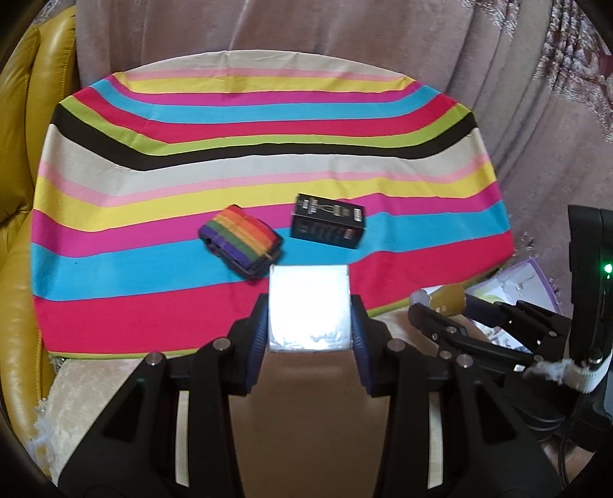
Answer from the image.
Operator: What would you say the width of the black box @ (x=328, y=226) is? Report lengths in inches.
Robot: around 2.0in
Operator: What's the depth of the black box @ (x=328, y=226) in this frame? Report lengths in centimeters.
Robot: around 25.9cm
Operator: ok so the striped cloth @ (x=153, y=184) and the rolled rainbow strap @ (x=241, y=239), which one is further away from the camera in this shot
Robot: the striped cloth
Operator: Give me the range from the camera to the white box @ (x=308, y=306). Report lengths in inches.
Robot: around 4.2in
